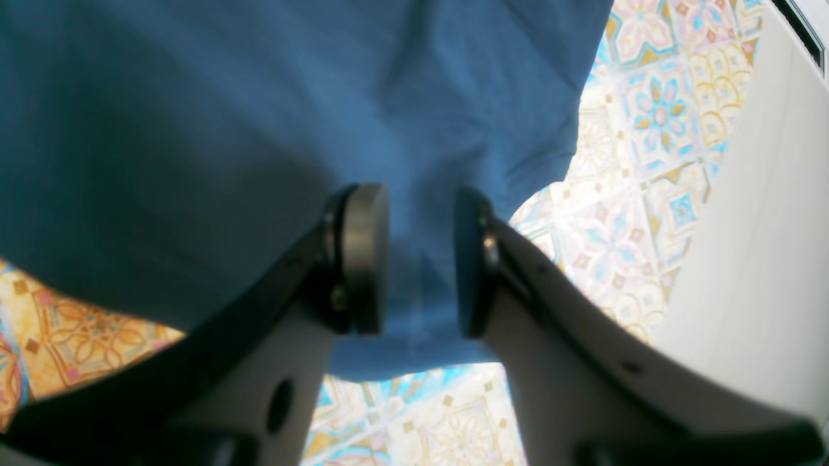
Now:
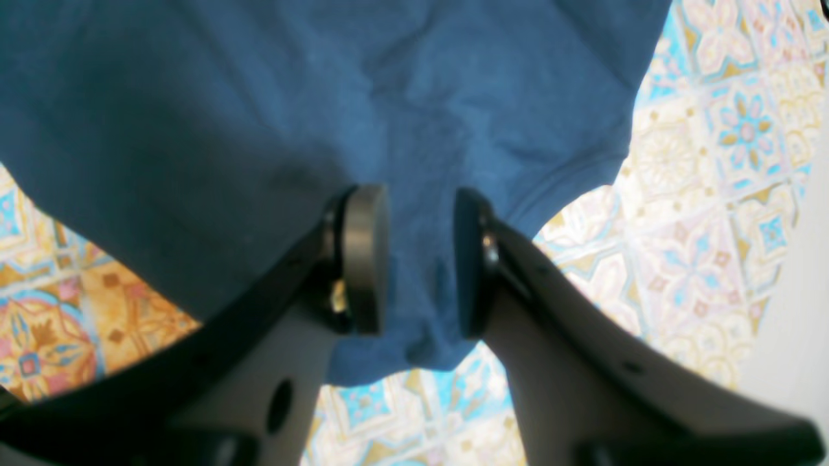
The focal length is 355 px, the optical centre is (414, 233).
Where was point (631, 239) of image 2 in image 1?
[558, 220]
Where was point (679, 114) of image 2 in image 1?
[600, 100]
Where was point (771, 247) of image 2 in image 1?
[681, 222]
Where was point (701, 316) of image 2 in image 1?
[618, 288]
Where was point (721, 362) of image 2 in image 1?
[638, 328]
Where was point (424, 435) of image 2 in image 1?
[367, 421]
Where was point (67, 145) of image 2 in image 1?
out of view
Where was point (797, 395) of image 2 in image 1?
[703, 352]
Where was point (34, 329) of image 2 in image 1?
out of view
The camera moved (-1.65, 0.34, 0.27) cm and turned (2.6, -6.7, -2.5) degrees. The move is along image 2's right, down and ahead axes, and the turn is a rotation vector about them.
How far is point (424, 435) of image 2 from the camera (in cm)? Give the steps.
In image 1: (367, 421)
Lens distortion: small
Corrected for the turn = (367, 421) rotated by (-2.6, 6.7, 2.5) degrees = (400, 439)
Disparity in x = 400 − 424 = -24 px
Pixels from centre = 400 − 414 = -14 px
Depth = (focal length × move right − pixels from centre × move ahead) / disparity = (355 × (-1.65) − (-14) × 0.27) / (-24) = (-585.75 − (-3.78)) / (-24) = -581.97 / (-24) = 24.2 cm
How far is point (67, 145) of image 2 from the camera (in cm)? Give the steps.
In image 1: out of view, so can't triangulate
Depth ≈ 20.2 cm
